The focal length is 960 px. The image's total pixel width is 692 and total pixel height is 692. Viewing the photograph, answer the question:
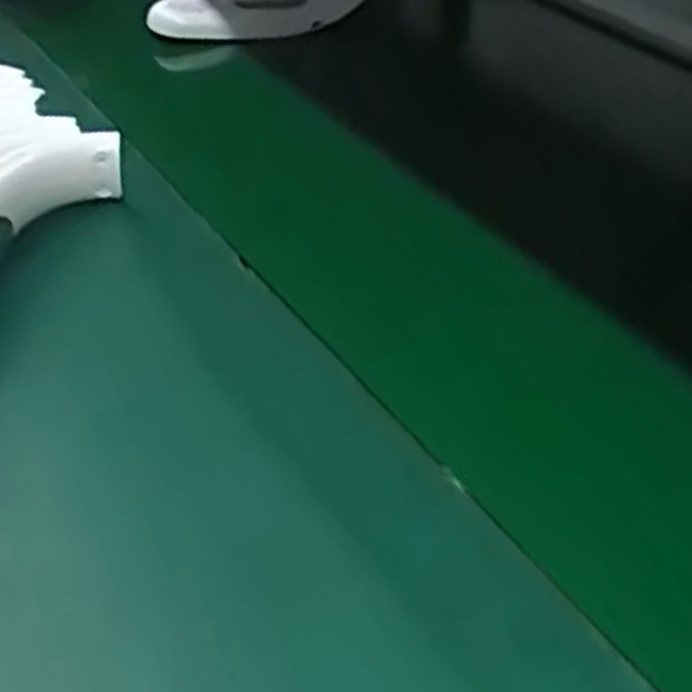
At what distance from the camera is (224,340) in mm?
482

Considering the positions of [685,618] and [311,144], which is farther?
[311,144]

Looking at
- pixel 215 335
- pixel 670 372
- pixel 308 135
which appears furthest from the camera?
pixel 308 135

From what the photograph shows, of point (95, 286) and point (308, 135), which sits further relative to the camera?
point (308, 135)

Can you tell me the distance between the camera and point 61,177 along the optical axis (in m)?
0.533

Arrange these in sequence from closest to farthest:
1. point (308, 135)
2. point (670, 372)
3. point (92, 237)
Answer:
point (92, 237)
point (670, 372)
point (308, 135)

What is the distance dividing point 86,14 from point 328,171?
0.279m

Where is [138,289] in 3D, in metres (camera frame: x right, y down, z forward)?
(-0.109, -0.030, 0.512)

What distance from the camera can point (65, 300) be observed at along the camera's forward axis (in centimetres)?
50.7

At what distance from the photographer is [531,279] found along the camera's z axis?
600 millimetres

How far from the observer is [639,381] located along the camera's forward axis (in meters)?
0.639

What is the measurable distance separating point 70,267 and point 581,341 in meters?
0.319

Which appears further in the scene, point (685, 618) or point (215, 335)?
point (685, 618)

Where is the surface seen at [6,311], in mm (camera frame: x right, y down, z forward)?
(-172, -18, 498)

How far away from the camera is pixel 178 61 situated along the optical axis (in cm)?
79.9

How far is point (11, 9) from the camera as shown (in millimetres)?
927

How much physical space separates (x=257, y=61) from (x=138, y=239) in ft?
1.042

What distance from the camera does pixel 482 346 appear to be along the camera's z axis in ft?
2.007

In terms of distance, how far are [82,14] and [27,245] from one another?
1.562ft

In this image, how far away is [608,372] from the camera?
63.3 centimetres

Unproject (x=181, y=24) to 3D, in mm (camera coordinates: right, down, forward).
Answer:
(-131, -256, 759)

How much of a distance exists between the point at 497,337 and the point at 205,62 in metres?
0.367

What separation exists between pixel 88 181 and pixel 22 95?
98 mm
